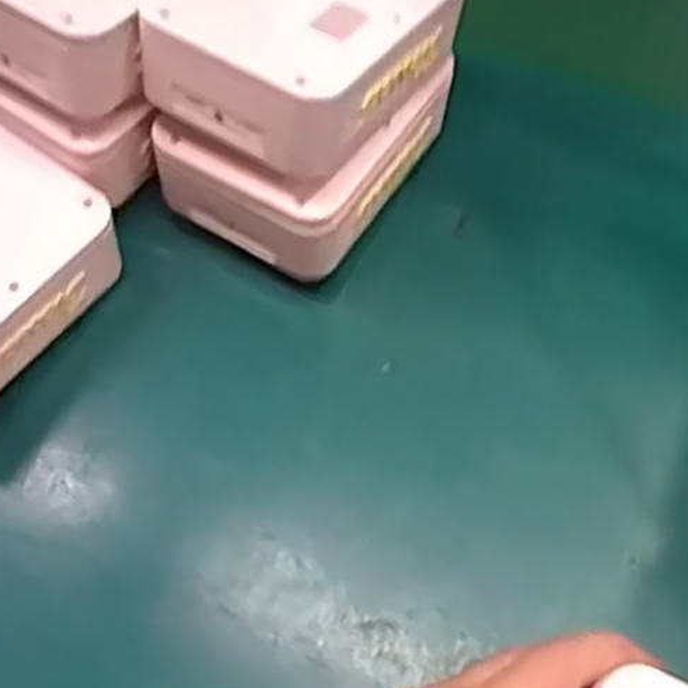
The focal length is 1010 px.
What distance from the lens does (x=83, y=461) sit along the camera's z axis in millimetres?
454

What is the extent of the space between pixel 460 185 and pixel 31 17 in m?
0.213

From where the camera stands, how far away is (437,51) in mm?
452

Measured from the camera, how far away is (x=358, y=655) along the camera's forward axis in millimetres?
418

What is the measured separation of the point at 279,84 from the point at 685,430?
23.2 centimetres

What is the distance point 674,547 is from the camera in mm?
432

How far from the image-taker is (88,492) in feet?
1.472

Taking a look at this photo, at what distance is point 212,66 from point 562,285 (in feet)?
0.640

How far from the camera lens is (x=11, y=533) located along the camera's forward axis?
44.9cm

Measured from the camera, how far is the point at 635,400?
0.460m

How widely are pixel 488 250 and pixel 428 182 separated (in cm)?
4.5

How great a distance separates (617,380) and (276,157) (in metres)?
0.187

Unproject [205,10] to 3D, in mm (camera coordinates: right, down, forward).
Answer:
(-57, -137, 407)

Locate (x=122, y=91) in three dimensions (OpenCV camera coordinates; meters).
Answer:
(-0.097, -0.110, 0.434)

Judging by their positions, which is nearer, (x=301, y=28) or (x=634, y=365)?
(x=301, y=28)

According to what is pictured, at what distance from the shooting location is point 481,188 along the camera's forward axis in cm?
49.3

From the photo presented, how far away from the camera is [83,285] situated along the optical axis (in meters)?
0.458

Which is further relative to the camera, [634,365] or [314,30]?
[634,365]

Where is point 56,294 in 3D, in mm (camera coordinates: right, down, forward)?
(-128, -22, 446)

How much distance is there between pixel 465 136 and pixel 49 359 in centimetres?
22.9

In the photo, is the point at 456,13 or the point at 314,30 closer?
the point at 314,30
